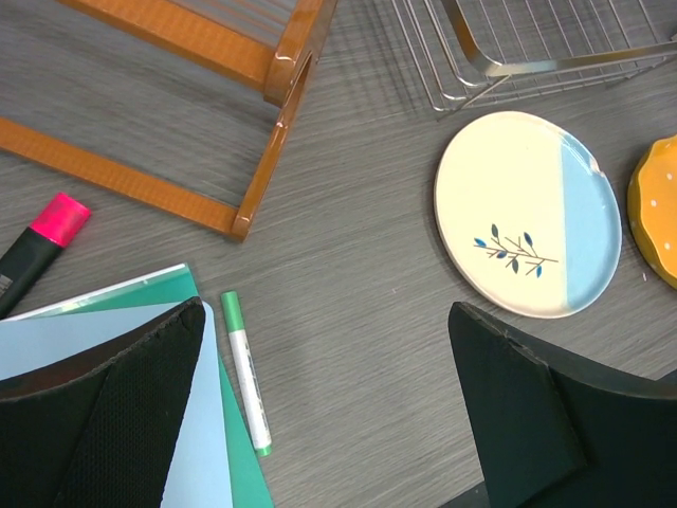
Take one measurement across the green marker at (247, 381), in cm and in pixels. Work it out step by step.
Real size ≈ 12.1 cm
Edges: (227, 293), (265, 455)
Size in the image = √((265 − 227)² + (455 − 293)²) = 166 px
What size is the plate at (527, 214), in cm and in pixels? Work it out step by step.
Real size ≈ 20.6 cm
Edges: (479, 118), (576, 311)
Size in the image = √((576 − 479)² + (311 − 118)²) = 216 px
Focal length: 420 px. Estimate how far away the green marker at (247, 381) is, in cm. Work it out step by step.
Distance = focal length × real size / size in the image = 420 × 12.1 / 166 = 30.6 cm
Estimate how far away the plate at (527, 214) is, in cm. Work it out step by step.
Distance = focal length × real size / size in the image = 420 × 20.6 / 216 = 40.1 cm
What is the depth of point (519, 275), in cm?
38.3
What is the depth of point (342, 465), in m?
0.317
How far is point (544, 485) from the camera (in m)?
0.085
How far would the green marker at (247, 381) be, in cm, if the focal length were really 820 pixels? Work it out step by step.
Distance = focal length × real size / size in the image = 820 × 12.1 / 166 = 59.8 cm
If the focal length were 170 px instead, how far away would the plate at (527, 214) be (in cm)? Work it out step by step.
Distance = focal length × real size / size in the image = 170 × 20.6 / 216 = 16.2 cm
